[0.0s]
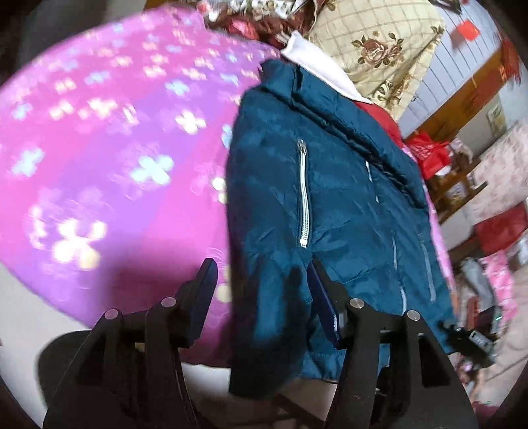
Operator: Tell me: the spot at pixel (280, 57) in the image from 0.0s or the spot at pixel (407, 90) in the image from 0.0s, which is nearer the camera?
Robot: the spot at pixel (280, 57) in the image from 0.0s
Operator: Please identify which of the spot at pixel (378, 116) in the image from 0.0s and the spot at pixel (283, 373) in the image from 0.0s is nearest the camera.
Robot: the spot at pixel (283, 373) in the image from 0.0s
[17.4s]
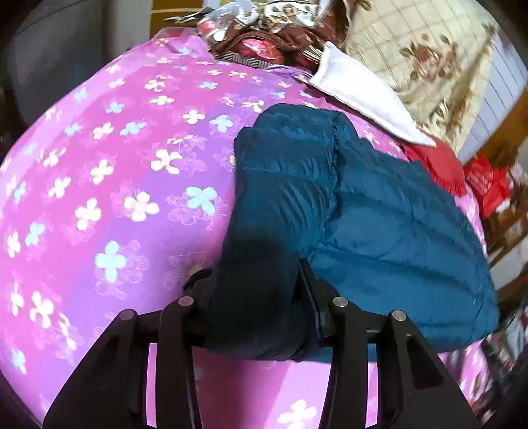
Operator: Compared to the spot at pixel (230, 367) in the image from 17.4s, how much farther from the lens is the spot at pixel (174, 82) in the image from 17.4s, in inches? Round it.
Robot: around 8 in
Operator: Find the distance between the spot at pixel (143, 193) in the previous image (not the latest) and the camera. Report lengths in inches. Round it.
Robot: around 6 in
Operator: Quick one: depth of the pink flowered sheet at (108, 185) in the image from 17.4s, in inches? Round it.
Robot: around 8 in
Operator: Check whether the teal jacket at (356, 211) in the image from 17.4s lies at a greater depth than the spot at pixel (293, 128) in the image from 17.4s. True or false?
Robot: false
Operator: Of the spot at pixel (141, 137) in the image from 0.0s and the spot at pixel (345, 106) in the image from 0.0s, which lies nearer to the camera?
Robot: the spot at pixel (141, 137) in the image from 0.0s
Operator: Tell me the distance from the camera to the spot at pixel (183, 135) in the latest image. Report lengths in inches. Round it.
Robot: around 11 in
